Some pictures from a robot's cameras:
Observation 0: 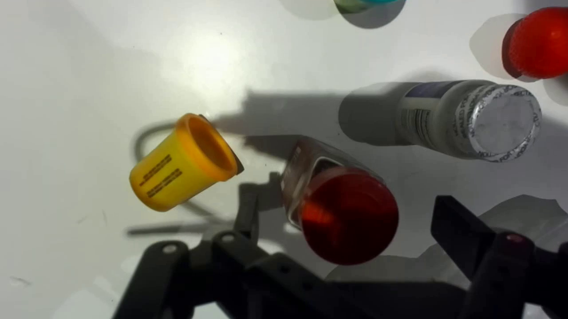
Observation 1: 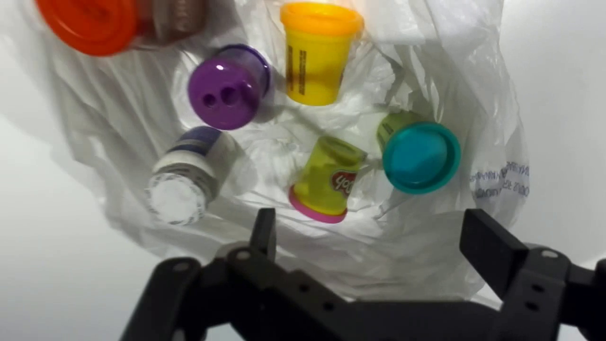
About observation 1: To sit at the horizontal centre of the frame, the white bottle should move right.
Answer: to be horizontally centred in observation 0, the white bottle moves left.
